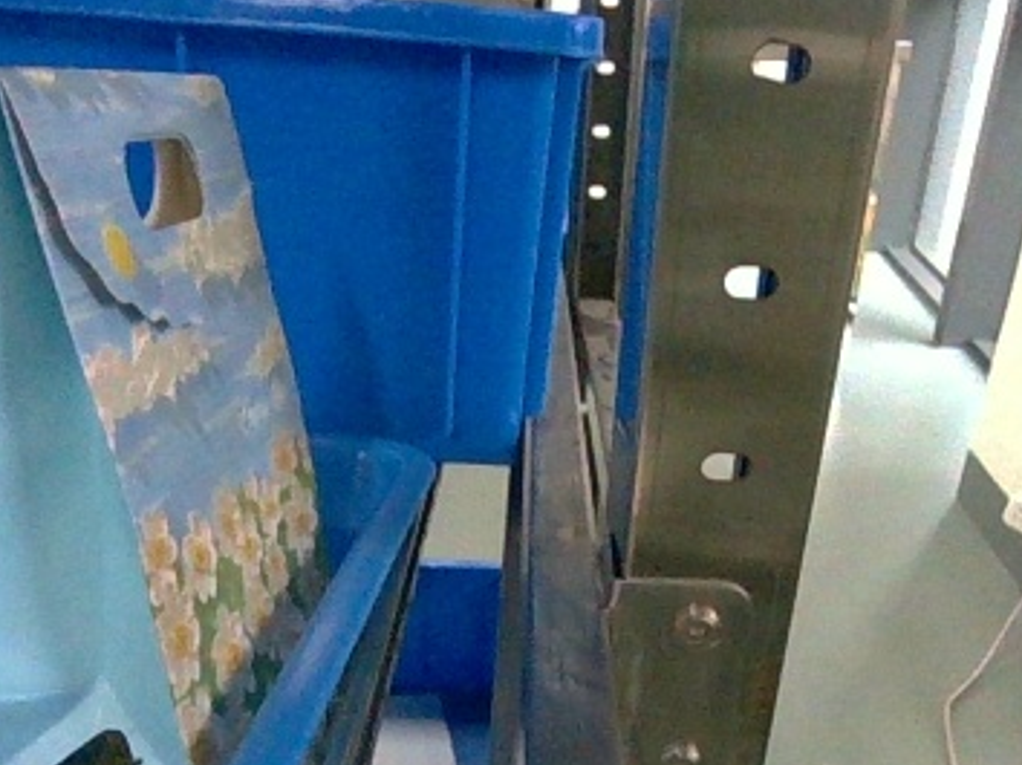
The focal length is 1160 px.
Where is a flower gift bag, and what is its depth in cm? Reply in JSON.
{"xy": [142, 575], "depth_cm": 23.1}
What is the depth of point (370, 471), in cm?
42.3
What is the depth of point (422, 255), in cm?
42.8
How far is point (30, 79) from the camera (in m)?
0.21
